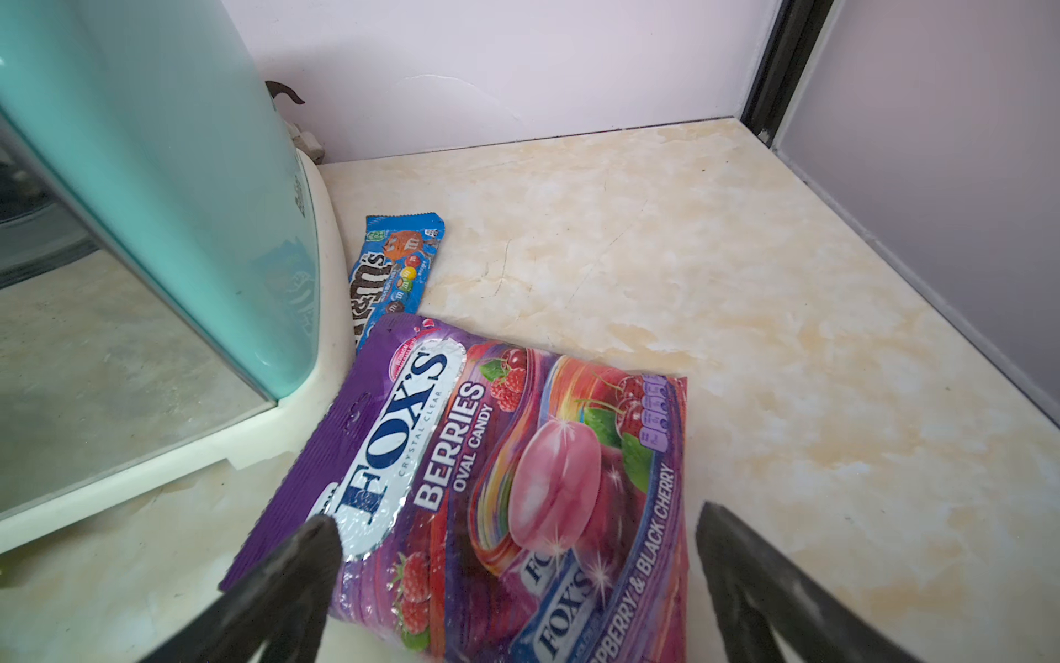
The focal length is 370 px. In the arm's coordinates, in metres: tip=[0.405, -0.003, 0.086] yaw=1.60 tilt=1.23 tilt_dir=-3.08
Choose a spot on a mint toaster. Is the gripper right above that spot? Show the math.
Mint toaster: pixel (171, 200)
Going straight down, the gripper lands at: (527, 572)
Error right in the image ≈ -0.101 m
Error up in the image ≈ 0.070 m
Image right, in the arm's axes = (cos(yaw), sin(yaw)) = (cos(1.60), sin(1.60)) = (-0.029, 1.000)
Image up, in the arm's axes = (-sin(yaw), cos(yaw)) = (-1.000, -0.029)
Move = error right · image right + error up · image up = -0.101 · (-0.029, 1.000) + 0.070 · (-1.000, -0.029) = (-0.067, -0.103) m
New position = tip + move = (0.405, -0.003) + (-0.067, -0.103) = (0.338, -0.106) m
Length of the move = √((-0.067)² + (-0.103)²) = 0.123 m
Lined up (within 0.02 m)? 0.123 ≥ 0.02, so no
